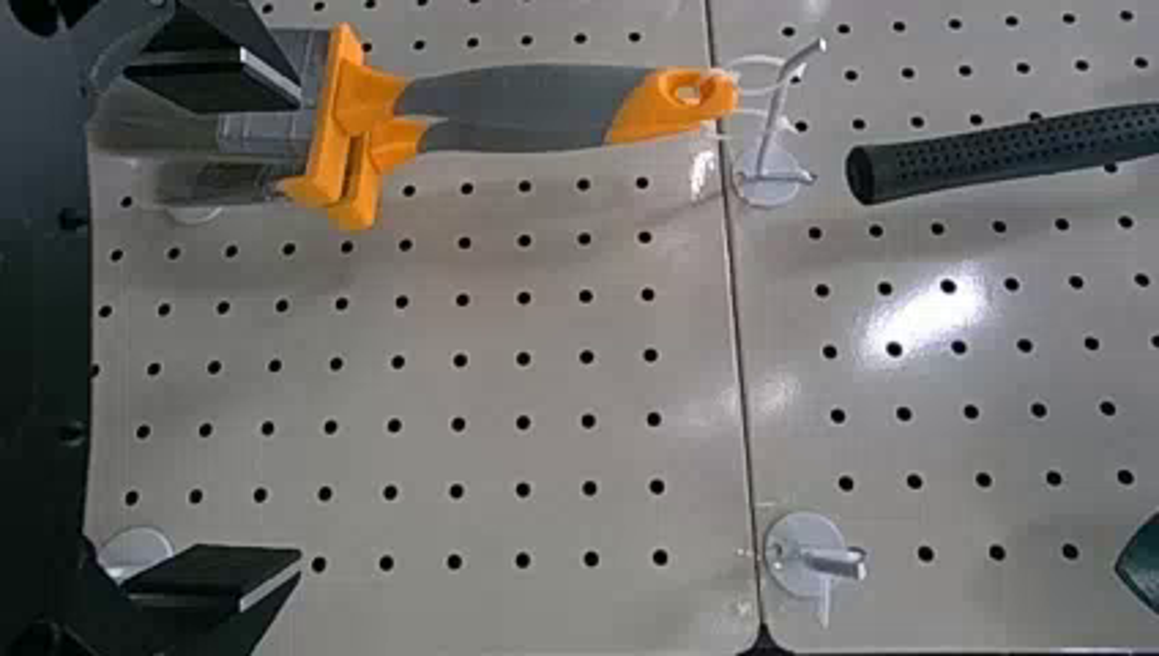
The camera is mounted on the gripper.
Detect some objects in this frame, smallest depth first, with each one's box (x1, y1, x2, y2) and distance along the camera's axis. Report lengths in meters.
1. black perforated tube: [847, 104, 1159, 205], 0.225 m
2. white pegboard hook: [98, 528, 175, 585], 0.252 m
3. white pegboard hook: [735, 38, 828, 208], 0.288 m

